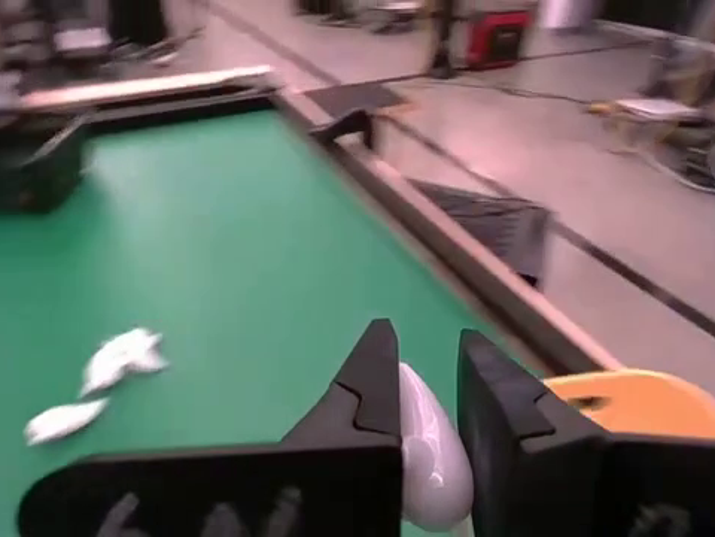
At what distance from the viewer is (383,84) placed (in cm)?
305.4

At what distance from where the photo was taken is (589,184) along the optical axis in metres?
2.237

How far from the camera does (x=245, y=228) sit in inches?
16.37

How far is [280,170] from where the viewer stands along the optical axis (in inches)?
19.69

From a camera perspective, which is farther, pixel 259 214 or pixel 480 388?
pixel 259 214

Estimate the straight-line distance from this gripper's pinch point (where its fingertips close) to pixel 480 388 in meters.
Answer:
0.027

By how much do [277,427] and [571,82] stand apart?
3.609 meters

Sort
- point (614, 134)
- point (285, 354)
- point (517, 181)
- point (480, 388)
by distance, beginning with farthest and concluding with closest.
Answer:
point (614, 134)
point (517, 181)
point (285, 354)
point (480, 388)

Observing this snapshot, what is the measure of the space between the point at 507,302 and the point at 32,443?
0.962ft

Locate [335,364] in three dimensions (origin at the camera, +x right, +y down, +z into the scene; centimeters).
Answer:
(-1.3, 6.0, 30.2)

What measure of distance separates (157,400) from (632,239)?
6.676 ft

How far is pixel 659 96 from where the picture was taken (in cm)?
275.8

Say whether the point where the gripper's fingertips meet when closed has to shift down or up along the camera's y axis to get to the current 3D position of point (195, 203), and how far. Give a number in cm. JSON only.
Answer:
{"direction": "up", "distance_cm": 7.8}

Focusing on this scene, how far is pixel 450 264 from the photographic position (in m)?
0.378

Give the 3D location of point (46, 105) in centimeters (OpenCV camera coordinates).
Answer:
(-35.1, -18.4, 56.0)

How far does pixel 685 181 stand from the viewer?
7.460ft

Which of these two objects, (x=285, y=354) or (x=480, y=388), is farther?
(x=285, y=354)

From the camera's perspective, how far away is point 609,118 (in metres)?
2.759

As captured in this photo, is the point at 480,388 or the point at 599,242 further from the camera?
the point at 599,242

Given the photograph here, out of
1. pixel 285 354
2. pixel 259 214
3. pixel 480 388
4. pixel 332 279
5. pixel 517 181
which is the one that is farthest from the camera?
pixel 517 181

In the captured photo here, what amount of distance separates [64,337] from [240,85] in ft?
1.409

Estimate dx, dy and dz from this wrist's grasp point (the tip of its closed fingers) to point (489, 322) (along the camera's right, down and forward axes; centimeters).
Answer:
(7.6, 1.9, 22.5)

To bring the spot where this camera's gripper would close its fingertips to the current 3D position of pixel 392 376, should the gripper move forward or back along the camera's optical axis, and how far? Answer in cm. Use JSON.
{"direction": "back", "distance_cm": 2.8}

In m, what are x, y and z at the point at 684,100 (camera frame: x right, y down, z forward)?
(1.852, -0.949, 2.620)

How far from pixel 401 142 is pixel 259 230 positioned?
219.6cm

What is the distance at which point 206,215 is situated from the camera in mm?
431

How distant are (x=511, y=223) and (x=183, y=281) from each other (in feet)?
2.315
